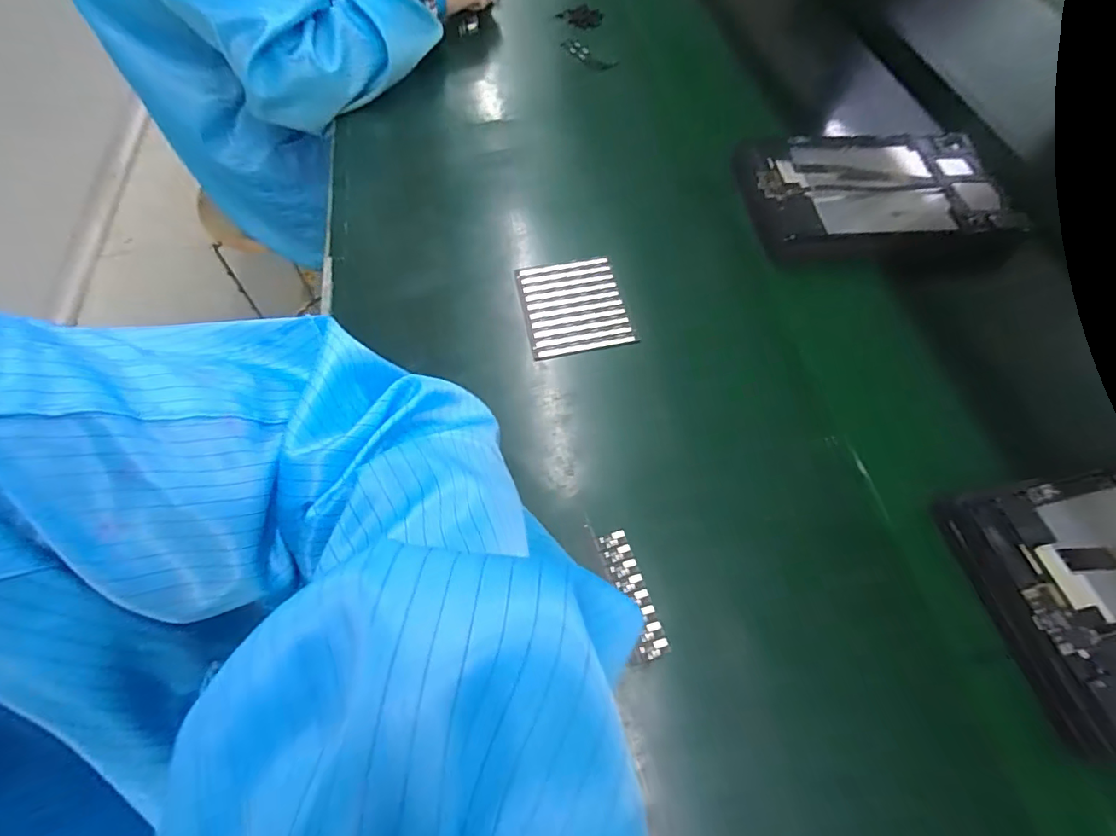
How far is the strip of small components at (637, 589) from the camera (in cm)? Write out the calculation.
Edges: (613, 531), (654, 661)
Physical span ≈ 8.7 cm
Apparent span = √((654 − 613)² + (661 − 531)²) = 136 px
Focal length ≈ 510 px
Distance = focal length × physical span ÷ apparent span = 510 × 8.7 ÷ 136 = 32.6 cm
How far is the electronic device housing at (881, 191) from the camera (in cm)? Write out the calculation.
Edges: (751, 220), (1022, 214)
Physical span ≈ 26.5 cm
Apparent span = √((1022 − 751)² + (220 − 214)²) = 271 px
Distance = focal length × physical span ÷ apparent span = 510 × 26.5 ÷ 271 = 49.9 cm
